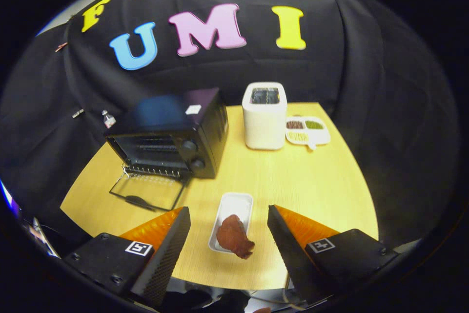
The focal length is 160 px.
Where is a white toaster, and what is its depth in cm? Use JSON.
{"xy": [264, 115], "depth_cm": 40.1}
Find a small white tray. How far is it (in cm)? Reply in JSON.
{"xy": [236, 205], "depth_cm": 34.1}
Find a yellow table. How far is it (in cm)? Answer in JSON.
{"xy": [300, 182], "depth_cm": 36.3}
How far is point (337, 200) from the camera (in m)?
0.29
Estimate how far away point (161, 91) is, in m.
0.86
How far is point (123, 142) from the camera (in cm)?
46.2
